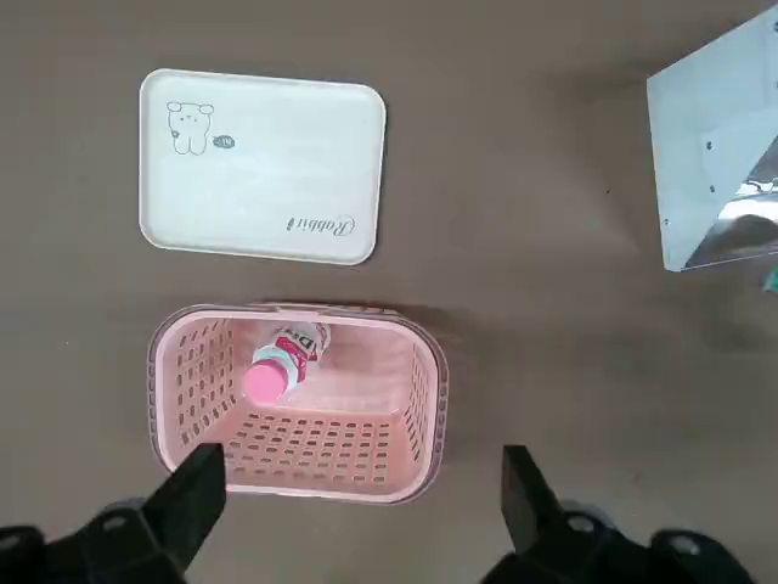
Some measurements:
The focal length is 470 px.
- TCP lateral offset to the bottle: 10 centimeters left
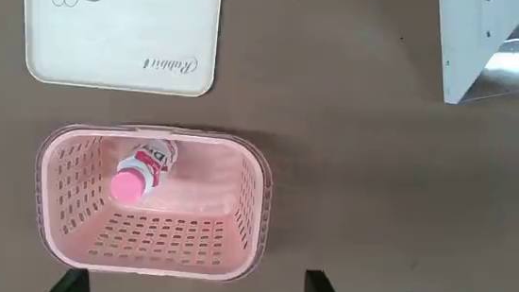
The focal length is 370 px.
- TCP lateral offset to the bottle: 9 centimeters left
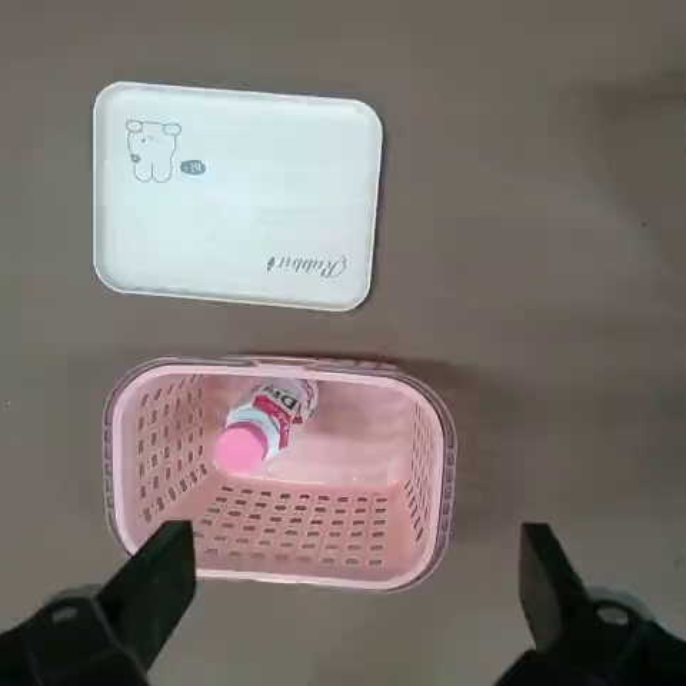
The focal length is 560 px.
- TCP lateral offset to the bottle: 10 centimeters left
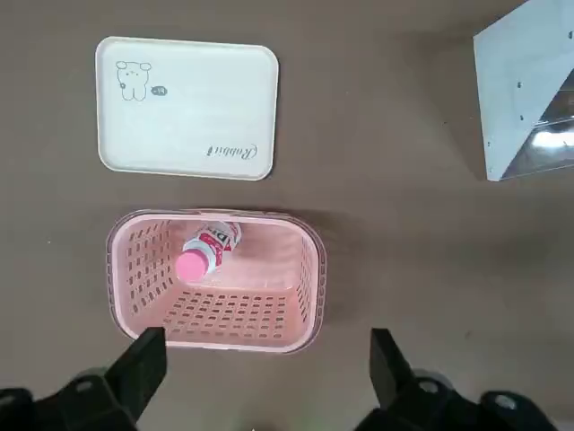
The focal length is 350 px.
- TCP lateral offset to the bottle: 10 centimeters left
